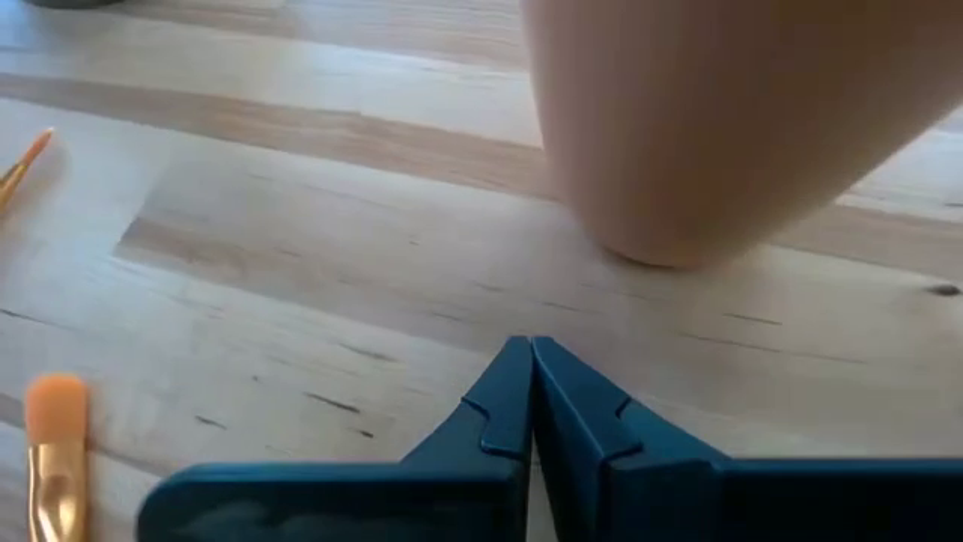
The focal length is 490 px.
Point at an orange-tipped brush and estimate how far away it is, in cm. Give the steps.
Position in the image: (54, 437)
Edges: (28, 458), (88, 457)
Apparent span = √((88 - 28)² + (458 - 457)²) = 60 px
Real span ≈ 1.3 cm
Depth = focal length × real span / apparent span = 490 × 1.3 / 60 = 10.6 cm
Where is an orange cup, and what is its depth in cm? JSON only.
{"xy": [707, 122], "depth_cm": 6.1}
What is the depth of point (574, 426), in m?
0.072
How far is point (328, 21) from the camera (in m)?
0.166
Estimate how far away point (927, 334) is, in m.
0.107
